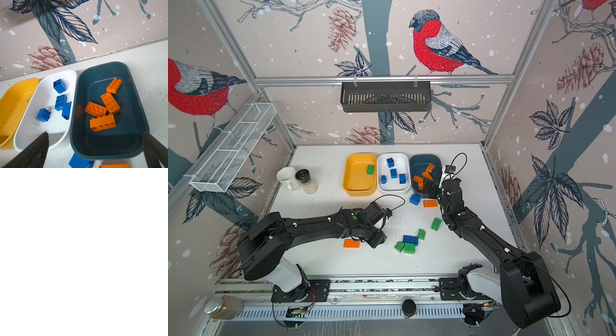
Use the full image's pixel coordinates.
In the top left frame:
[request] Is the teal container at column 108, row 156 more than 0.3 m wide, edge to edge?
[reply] No
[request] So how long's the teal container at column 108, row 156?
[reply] About 0.243 m
